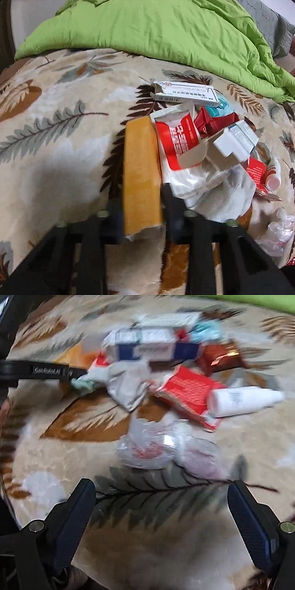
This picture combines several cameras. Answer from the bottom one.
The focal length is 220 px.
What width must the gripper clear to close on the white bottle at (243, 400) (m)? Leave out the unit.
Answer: 0.030
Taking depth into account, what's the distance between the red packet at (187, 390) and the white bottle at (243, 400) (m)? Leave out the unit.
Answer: 0.065
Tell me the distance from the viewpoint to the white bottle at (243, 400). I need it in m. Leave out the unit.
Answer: 0.218
